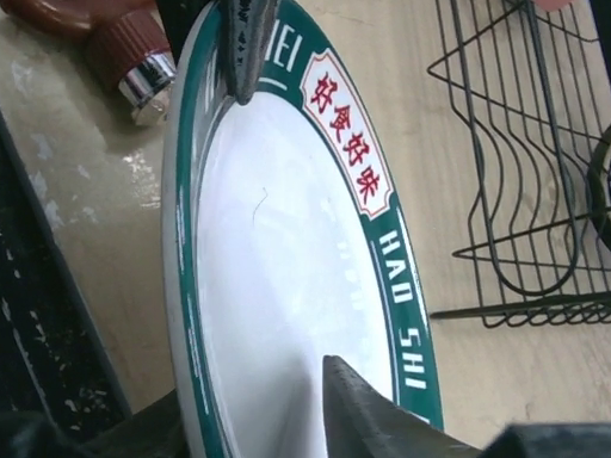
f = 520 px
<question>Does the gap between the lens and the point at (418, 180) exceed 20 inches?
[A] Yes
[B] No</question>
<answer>B</answer>
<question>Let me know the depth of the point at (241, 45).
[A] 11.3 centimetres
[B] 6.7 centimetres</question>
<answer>A</answer>
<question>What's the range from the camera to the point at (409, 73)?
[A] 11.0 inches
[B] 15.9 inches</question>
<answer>B</answer>
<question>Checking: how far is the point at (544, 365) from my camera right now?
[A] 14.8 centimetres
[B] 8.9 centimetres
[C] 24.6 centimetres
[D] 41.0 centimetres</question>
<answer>D</answer>
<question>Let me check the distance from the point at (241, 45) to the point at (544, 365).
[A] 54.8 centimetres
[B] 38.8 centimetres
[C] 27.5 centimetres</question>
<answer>B</answer>
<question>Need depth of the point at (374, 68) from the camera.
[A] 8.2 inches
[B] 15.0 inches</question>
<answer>B</answer>
